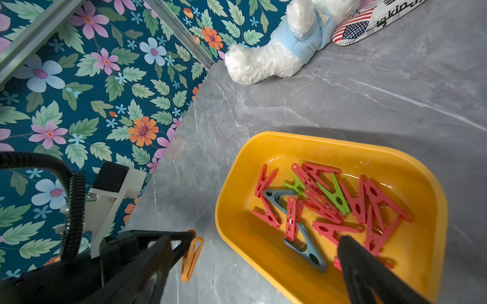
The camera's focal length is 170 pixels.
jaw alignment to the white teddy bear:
right by 8.9 centimetres; up by 12.1 centimetres
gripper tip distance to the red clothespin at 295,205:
15.9 centimetres
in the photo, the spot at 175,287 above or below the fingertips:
below
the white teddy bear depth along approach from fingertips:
28.8 centimetres
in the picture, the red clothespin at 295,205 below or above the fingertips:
above
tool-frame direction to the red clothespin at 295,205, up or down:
down
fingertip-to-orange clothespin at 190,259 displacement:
left by 7.9 centimetres; down by 13.1 centimetres; forward by 7.4 centimetres
